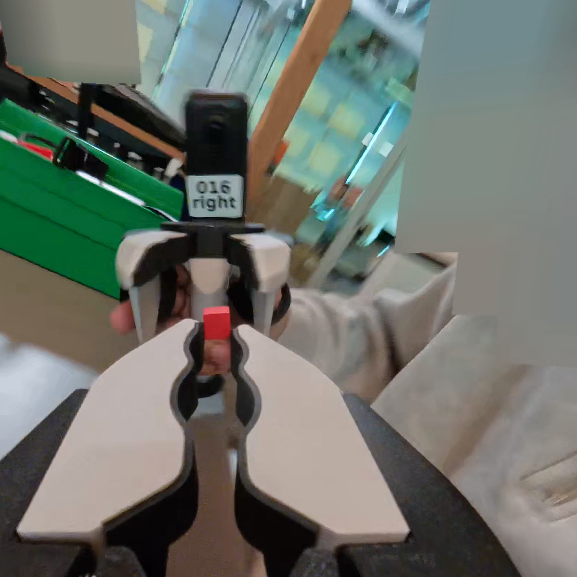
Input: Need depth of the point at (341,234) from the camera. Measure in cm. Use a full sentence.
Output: Relative to the camera, the point at (341,234) sits at a depth of 422.8 centimetres.
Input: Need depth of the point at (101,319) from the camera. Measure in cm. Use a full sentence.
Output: Relative to the camera, the point at (101,319) sits at a depth of 34.1 centimetres.
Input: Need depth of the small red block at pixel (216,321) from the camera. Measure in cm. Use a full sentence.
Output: Relative to the camera, the small red block at pixel (216,321) sits at a depth of 13.4 centimetres.
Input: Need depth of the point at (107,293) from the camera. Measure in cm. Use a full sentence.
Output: Relative to the camera, the point at (107,293) sits at a depth of 38.5 centimetres.
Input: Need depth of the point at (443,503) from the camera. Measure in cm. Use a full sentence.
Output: Relative to the camera, the point at (443,503) sits at a depth of 6.8 centimetres.
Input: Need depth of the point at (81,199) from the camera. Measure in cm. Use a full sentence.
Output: Relative to the camera, the point at (81,199) sits at a depth of 34.3 centimetres.
